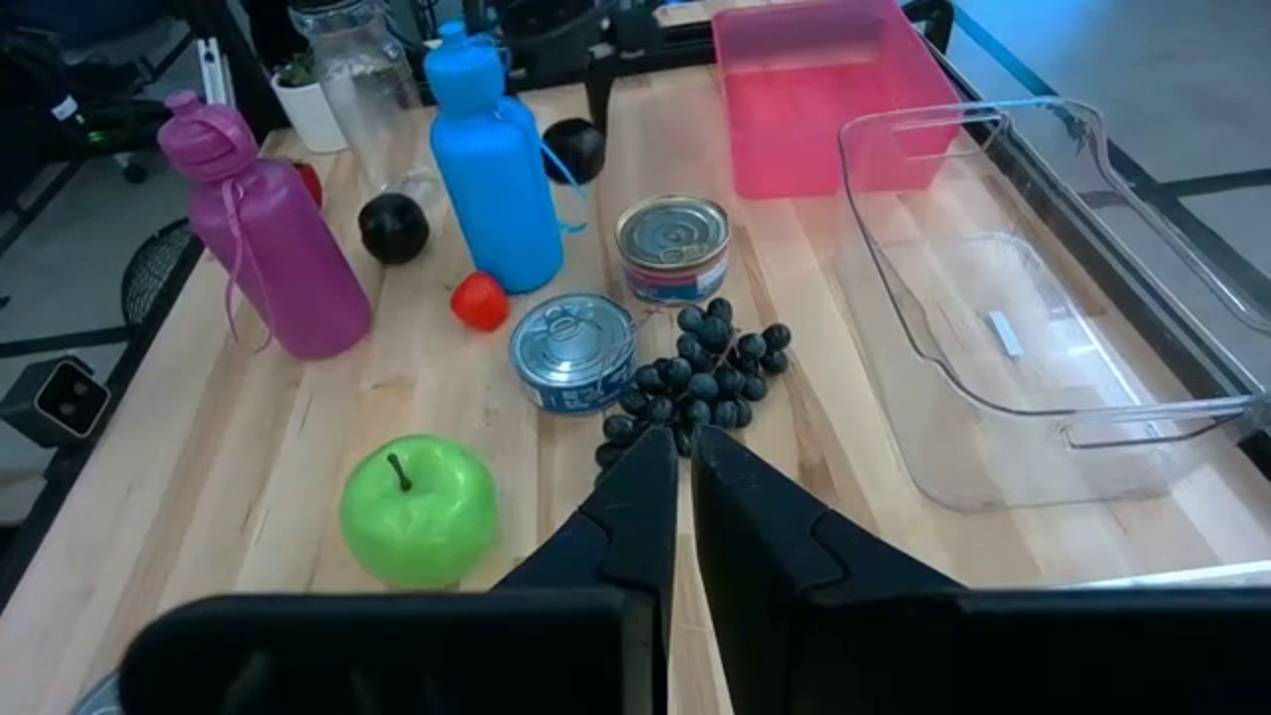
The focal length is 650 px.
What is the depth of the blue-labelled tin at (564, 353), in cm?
43.0
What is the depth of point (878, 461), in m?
0.383
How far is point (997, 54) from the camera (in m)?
2.453
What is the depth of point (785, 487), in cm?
8.1
